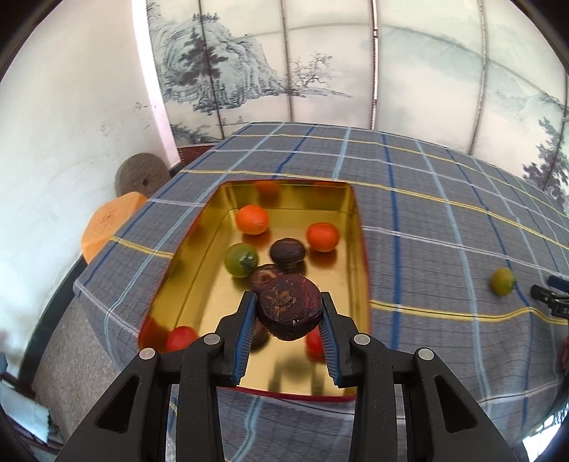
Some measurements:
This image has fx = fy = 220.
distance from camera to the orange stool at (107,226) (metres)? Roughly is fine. 0.61 m
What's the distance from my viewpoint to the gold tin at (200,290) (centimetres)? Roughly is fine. 22 cm
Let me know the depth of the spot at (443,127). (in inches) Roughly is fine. 26 in
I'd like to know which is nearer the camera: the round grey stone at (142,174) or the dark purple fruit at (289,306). The dark purple fruit
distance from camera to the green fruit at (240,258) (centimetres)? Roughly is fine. 21 cm
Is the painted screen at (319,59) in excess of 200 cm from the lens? No
